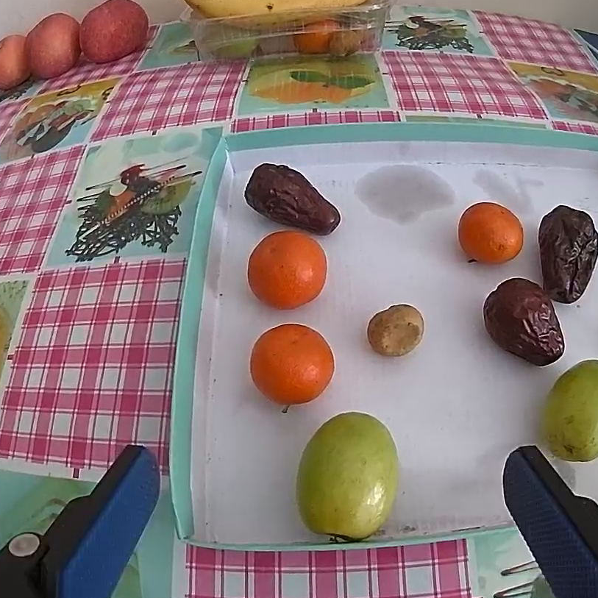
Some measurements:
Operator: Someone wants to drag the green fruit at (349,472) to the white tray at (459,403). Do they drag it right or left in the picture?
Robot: right
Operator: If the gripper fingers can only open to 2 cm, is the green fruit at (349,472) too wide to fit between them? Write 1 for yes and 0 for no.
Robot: 1
